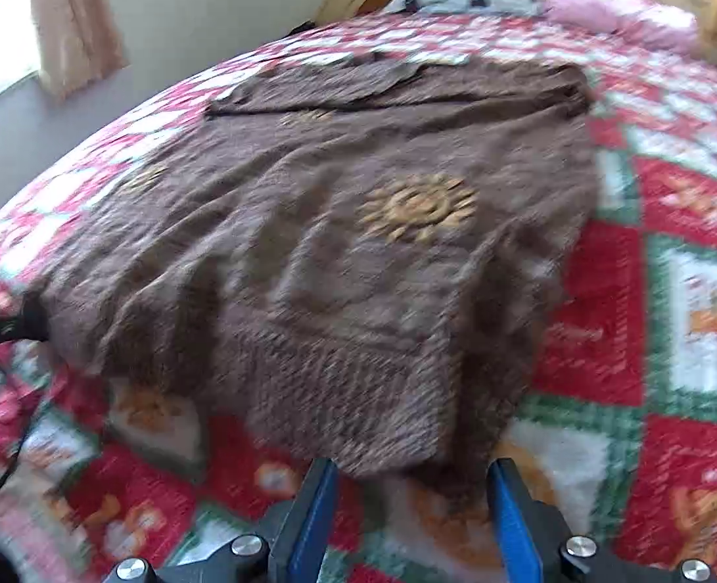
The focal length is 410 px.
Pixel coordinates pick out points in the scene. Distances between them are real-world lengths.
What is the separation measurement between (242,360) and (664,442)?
162 mm

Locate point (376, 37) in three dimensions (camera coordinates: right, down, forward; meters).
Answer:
(0.021, -0.616, 0.833)

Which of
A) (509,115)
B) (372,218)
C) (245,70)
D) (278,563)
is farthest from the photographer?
(245,70)

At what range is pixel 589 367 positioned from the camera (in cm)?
12.3

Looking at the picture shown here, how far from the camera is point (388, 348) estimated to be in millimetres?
140

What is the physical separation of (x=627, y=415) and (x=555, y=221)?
91mm

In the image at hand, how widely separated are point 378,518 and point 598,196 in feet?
0.611

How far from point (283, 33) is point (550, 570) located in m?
2.474

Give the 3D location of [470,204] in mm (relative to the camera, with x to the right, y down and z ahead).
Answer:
(52, -42, 183)

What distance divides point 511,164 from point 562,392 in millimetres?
134

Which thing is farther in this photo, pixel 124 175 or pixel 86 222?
pixel 124 175

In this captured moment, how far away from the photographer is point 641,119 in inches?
11.76

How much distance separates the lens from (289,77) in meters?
0.476

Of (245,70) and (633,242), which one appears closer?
(633,242)

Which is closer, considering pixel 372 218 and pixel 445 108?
pixel 372 218

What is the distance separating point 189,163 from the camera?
32.3cm

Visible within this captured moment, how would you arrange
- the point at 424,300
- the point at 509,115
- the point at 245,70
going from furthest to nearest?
the point at 245,70, the point at 509,115, the point at 424,300

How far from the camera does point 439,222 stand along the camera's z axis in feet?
0.587

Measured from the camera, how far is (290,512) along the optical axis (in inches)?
3.27

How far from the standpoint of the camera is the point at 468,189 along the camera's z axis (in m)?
0.192

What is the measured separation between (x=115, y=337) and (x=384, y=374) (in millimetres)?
142

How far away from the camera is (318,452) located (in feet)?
0.425

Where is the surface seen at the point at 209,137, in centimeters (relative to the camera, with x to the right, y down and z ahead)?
(-15.4, -16.2, 37.5)
